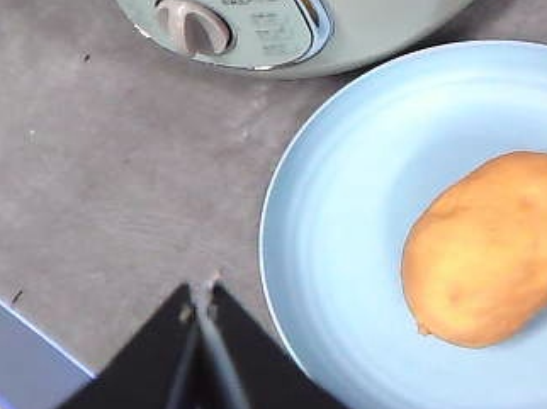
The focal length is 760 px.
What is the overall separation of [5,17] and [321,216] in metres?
0.276

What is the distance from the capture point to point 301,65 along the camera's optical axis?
39.1cm

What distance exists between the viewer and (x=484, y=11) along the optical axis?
0.421 metres

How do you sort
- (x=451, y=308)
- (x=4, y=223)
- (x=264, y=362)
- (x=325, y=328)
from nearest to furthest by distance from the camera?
1. (x=264, y=362)
2. (x=451, y=308)
3. (x=325, y=328)
4. (x=4, y=223)

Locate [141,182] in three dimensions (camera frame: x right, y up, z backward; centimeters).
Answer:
(-7.6, 1.3, -43.9)

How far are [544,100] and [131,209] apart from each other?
225 millimetres

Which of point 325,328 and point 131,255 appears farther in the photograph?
point 131,255

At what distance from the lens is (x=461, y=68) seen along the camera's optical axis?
39.5 cm

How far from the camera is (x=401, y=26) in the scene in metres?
0.378

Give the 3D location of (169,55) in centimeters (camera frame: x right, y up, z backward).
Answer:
(-6.4, 9.3, -46.6)

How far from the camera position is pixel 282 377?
0.098 metres

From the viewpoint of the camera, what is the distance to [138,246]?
16.75 inches

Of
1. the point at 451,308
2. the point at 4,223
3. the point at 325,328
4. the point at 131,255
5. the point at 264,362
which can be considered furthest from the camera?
the point at 4,223

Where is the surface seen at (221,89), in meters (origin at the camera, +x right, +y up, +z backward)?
(-0.030, 0.068, -0.448)

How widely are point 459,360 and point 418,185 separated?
0.086 m

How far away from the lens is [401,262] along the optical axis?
0.352m

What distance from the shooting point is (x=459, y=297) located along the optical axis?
323 millimetres

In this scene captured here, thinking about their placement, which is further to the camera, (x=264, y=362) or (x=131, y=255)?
(x=131, y=255)

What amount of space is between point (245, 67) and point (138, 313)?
0.471 ft

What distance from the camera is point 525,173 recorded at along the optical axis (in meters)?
0.325

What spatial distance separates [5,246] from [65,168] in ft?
0.191

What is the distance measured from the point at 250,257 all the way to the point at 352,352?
2.87 inches

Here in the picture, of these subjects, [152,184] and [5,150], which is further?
[5,150]
